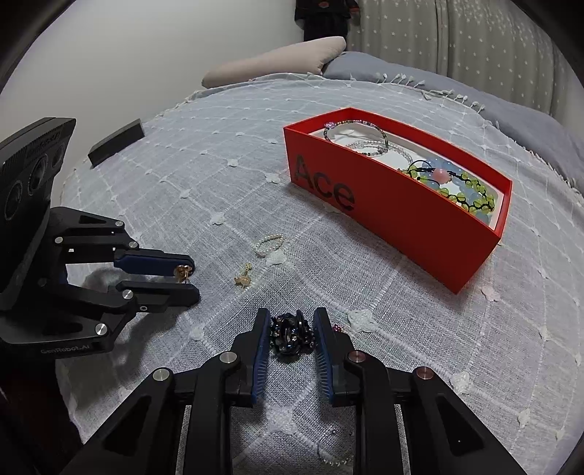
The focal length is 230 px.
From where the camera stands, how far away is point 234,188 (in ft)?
0.690

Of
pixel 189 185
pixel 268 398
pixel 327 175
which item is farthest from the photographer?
pixel 189 185

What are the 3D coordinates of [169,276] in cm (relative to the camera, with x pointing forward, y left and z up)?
(15.1, 9.3, -1.4)

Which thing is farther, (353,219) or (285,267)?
(353,219)

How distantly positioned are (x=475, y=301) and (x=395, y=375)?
0.316 feet

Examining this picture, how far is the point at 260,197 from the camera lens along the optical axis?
0.196 meters

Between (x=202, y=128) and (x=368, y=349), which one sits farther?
(x=202, y=128)

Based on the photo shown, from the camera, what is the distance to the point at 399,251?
14.6 centimetres

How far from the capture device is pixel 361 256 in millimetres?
147

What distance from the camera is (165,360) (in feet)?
0.363

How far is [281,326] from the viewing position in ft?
0.366

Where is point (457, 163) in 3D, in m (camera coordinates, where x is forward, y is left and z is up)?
(0.140, -0.139, 0.080)

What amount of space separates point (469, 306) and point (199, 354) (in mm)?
171

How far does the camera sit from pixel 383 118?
176 millimetres

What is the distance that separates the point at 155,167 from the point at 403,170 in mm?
339

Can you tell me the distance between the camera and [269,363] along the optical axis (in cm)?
10.9

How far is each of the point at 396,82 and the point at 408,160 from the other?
0.650 metres
